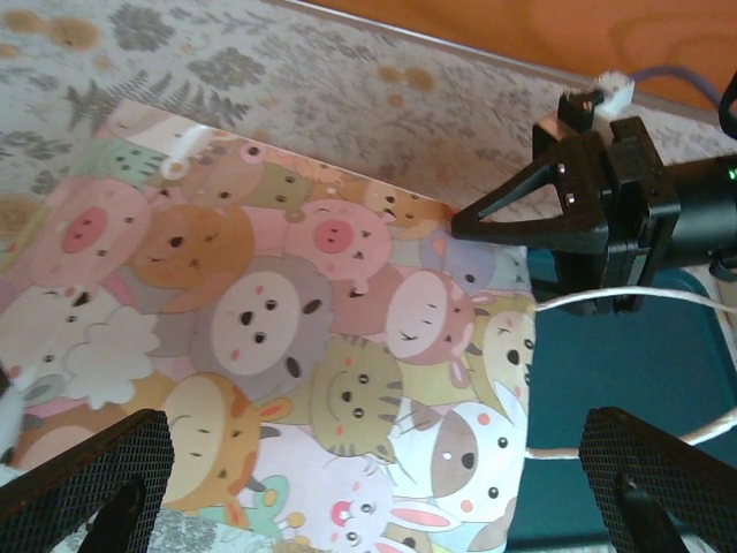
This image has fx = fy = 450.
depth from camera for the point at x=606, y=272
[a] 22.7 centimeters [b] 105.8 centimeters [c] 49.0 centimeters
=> [a]
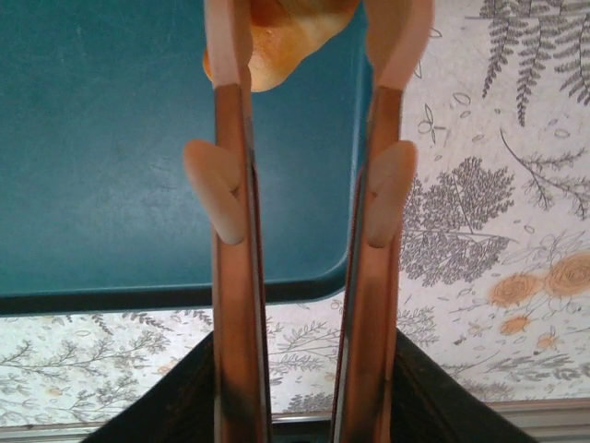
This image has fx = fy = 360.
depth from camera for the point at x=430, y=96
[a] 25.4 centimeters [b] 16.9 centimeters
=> [b]
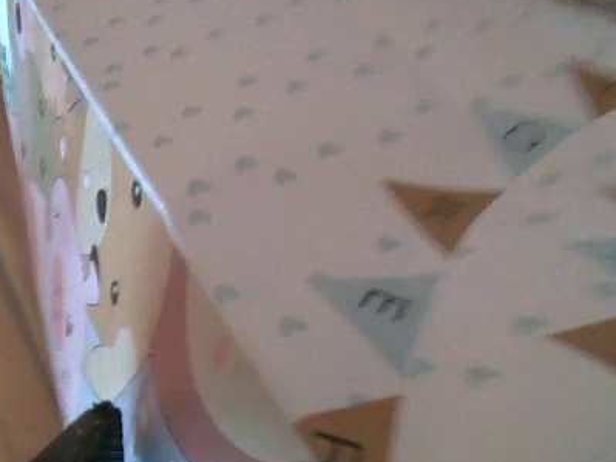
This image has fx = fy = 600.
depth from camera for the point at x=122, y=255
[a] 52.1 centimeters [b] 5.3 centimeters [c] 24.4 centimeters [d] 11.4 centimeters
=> [d]
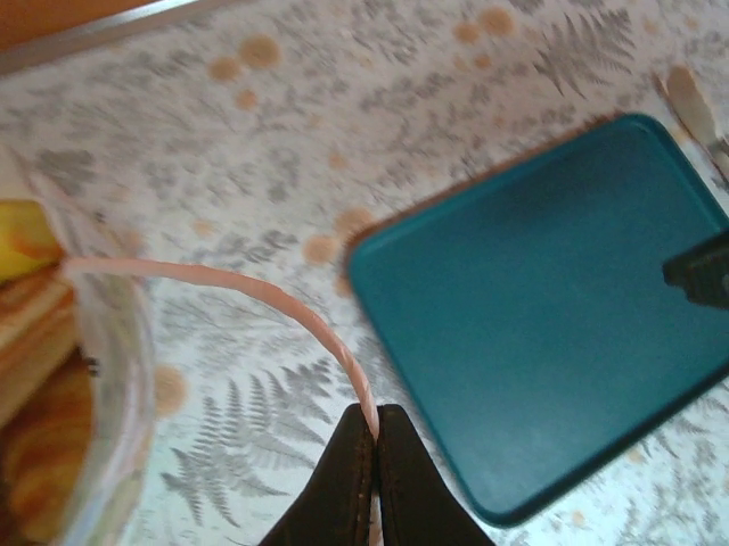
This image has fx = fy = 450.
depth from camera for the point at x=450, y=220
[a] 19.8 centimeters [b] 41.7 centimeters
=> [b]
